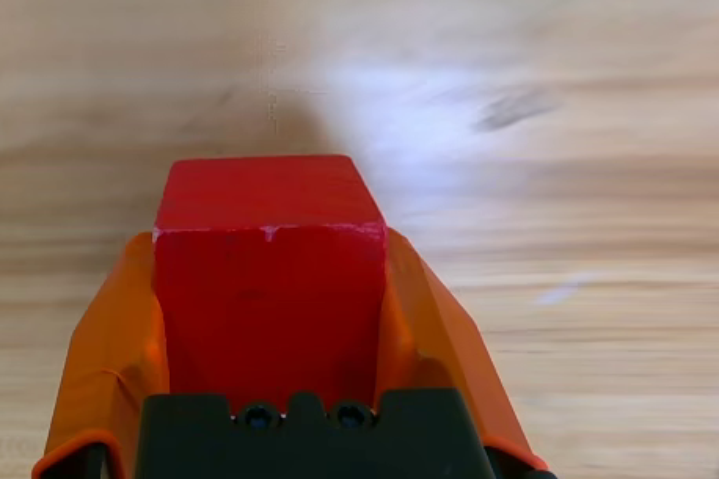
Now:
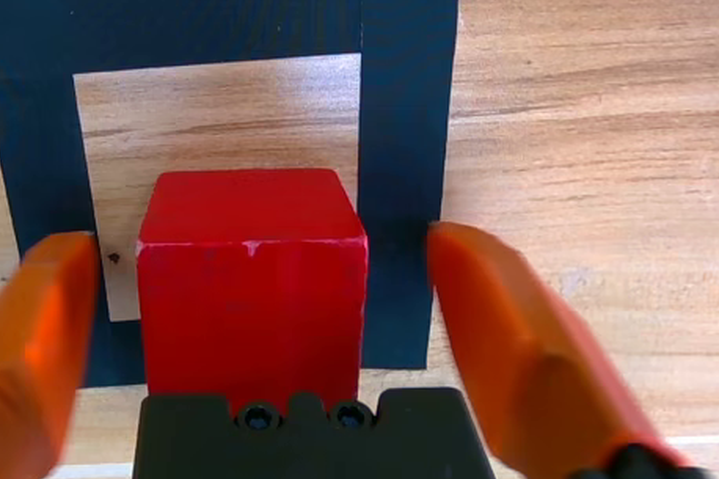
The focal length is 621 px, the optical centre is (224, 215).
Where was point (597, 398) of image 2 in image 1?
on the gripper
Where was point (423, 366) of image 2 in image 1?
out of view
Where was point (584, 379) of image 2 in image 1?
on the gripper
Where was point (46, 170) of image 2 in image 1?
out of view
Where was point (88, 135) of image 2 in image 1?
out of view
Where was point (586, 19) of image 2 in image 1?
out of view
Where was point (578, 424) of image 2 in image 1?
on the gripper
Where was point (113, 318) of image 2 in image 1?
out of view
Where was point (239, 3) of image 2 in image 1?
out of view
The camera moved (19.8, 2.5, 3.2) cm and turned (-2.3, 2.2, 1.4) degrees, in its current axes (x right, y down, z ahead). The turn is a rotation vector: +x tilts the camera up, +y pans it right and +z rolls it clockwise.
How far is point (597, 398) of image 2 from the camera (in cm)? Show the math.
In image 1: it moves with the camera, so can't triangulate
Depth by eye ~ 8.8 cm
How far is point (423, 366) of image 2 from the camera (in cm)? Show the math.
In image 1: out of view, so can't triangulate
Depth by eye ~ 16.3 cm
